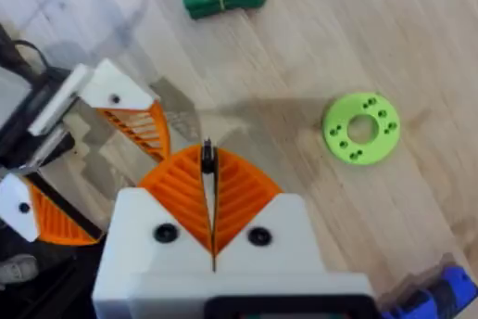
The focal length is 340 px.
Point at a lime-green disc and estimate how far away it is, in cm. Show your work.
Pixel: (355, 105)
Edge pixels: (322, 128), (399, 128)
Size in pixels = 399 - 322 = 77 px
True size ~ 9.0 cm
Depth = focal length * true size / size in pixels = 340 * 9.0 / 77 = 39.7 cm
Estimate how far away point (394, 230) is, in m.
0.445
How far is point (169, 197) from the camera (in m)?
0.166
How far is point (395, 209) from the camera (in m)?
0.441
